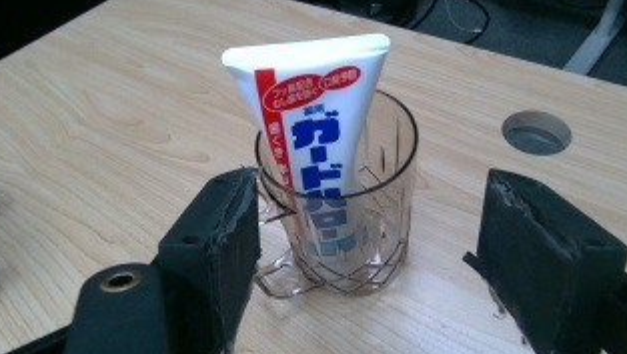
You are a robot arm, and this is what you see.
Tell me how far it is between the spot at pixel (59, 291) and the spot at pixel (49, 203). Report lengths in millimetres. 88
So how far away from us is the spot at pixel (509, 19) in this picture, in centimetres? 154.4
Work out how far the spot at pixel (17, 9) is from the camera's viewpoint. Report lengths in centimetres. 83.0
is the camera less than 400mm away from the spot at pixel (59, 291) Yes.
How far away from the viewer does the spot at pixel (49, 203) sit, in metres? 0.351
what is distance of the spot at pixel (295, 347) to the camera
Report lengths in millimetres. 244
